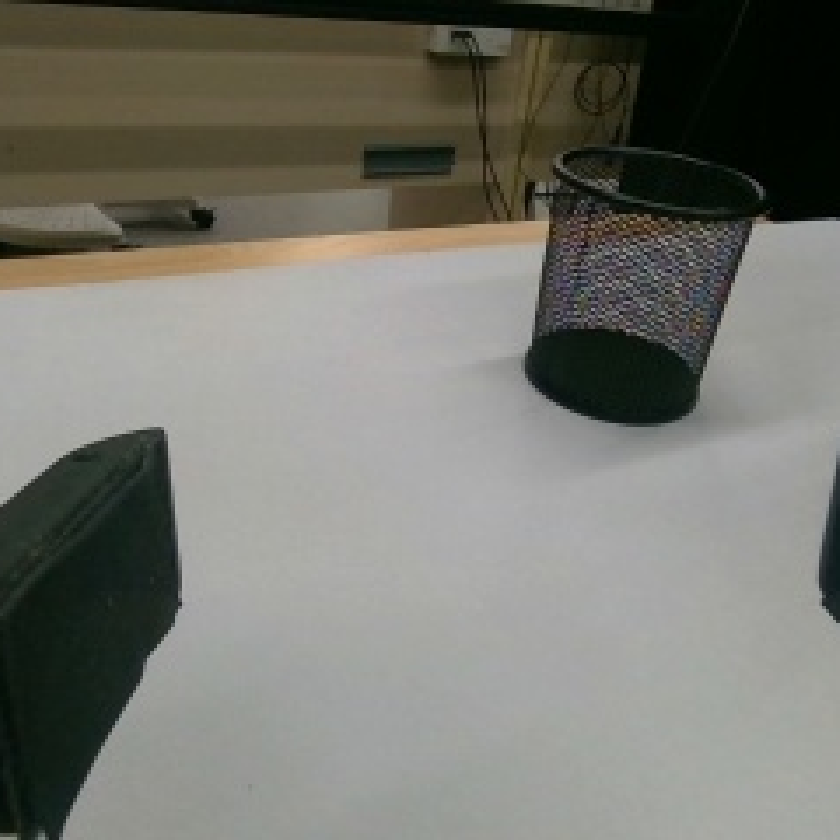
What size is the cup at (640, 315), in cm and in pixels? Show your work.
Actual span: about 12.6 cm
Endpoints: (625, 423), (664, 153)
Span in the image = sqrt((664 - 625)^2 + (423 - 153)^2) = 273 px
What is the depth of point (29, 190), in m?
1.297
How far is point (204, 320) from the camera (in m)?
0.377
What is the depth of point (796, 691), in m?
0.218
